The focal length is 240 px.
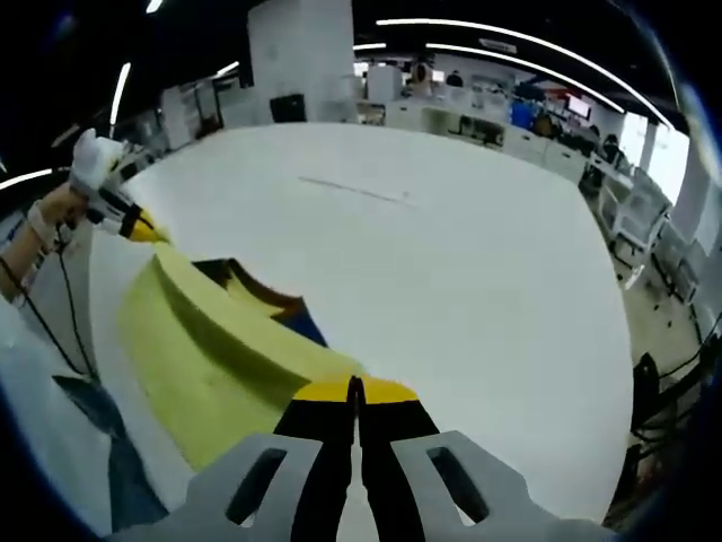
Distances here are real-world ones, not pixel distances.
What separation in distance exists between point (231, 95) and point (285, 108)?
12.434ft

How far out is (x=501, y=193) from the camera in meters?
0.449

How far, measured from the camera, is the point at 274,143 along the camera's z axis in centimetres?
81.7

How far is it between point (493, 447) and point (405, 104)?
243.8cm

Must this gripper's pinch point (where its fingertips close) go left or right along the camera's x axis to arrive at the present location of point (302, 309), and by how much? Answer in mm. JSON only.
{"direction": "left", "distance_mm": 68}

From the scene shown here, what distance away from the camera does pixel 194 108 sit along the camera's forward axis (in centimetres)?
389.7

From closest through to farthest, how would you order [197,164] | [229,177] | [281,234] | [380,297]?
[380,297] < [281,234] < [229,177] < [197,164]

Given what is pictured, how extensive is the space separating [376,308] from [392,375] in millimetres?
77

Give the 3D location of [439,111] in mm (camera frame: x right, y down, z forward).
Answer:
(924, -1789, 2107)

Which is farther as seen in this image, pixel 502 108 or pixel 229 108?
pixel 229 108

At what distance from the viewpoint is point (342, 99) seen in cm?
214.8

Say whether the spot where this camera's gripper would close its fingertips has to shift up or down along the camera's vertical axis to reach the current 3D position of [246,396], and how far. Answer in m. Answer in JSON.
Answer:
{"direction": "down", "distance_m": 0.056}

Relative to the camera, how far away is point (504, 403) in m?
0.166

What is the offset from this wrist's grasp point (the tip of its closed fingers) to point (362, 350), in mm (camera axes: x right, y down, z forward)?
(-5, 20, 94)

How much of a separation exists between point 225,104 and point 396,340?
674.5cm

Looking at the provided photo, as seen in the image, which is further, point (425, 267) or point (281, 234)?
point (281, 234)

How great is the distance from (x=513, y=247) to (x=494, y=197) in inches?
7.06

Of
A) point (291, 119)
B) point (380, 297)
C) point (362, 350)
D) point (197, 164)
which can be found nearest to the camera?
point (362, 350)

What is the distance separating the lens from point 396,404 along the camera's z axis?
79 mm

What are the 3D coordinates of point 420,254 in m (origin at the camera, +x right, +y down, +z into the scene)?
(0.086, -0.024, 0.314)

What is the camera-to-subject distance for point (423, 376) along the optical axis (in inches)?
7.79

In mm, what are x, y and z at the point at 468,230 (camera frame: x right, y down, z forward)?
(180, -66, 350)

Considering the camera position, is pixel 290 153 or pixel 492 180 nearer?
pixel 492 180

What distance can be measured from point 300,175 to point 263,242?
10.30 inches

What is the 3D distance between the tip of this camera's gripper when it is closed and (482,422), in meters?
0.129

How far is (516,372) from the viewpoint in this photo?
186 mm

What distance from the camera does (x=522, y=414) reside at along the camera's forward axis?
153mm
